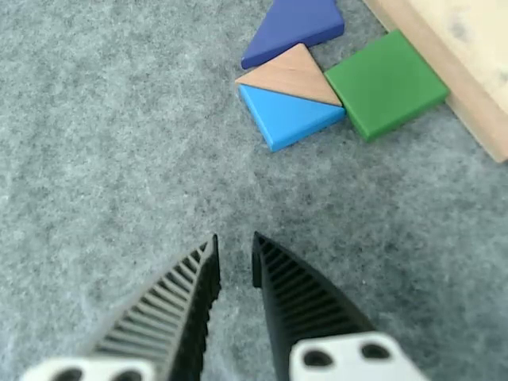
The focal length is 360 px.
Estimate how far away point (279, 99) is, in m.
0.15
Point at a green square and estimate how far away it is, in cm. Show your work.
Location: (384, 82)
Opposite edges: (345, 107), (424, 61)
Span in the image = √((424 - 345)² + (107 - 61)²) = 91 px
True span ≈ 3.7 cm
Distance = focal length · true span / span in the image = 360 · 3.7 / 91 = 14.6 cm
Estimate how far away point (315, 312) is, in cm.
8.9
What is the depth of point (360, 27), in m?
0.16
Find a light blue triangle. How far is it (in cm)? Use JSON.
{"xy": [287, 115], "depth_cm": 15.1}
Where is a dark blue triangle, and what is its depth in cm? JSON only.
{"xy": [295, 23], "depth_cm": 16.2}
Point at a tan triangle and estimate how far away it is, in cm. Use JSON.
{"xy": [289, 75], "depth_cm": 15.5}
